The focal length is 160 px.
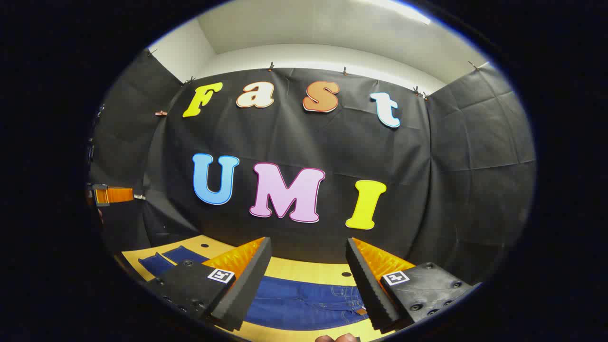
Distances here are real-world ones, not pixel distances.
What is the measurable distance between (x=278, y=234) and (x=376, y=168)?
622mm

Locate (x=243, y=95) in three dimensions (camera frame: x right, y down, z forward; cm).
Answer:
(-37.1, -54.4, 74.4)

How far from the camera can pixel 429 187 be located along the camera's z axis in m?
0.644

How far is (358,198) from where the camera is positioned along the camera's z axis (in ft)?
2.251

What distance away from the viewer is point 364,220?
67.7 centimetres

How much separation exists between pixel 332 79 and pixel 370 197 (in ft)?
2.666

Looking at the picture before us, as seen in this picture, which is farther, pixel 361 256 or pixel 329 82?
pixel 329 82

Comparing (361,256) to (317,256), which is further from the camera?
(317,256)

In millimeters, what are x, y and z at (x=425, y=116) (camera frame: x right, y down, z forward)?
(766, -420, 671)

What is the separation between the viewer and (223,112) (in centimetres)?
72.4

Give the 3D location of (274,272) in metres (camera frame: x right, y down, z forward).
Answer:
(-0.160, 0.577, 0.626)

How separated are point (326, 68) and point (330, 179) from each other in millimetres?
879

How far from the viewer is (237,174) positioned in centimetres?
73.5

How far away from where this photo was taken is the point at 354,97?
72.4 cm

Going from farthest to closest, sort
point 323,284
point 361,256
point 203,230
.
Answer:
point 203,230 > point 323,284 > point 361,256

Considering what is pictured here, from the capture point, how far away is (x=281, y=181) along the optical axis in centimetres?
72.1

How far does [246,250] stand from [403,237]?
86.5 centimetres

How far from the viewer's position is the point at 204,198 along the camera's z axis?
2.287 feet

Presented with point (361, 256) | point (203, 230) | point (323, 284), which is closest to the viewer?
point (361, 256)

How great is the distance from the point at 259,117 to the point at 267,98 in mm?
147

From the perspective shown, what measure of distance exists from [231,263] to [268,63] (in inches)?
50.41

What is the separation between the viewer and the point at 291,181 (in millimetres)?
718
